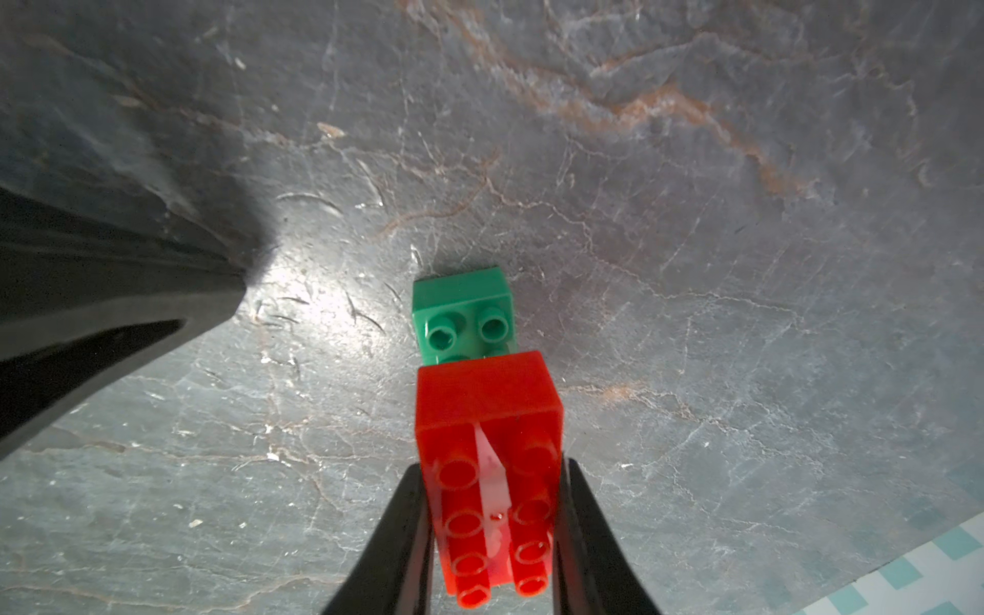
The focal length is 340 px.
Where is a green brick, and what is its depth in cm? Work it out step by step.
Location: (460, 298)
Edge pixels: (413, 324), (513, 308)
Apparent size = sqrt((513 - 413)^2 + (324 - 308)^2) = 101 px
Physical size ≈ 3.2 cm
Distance from the camera = focal length * physical size / apparent size = 340 * 3.2 / 101 = 10.8 cm
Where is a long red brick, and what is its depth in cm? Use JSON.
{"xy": [487, 404], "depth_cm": 7.5}
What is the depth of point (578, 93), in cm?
10.1
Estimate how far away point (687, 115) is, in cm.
10.9
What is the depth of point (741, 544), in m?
0.262
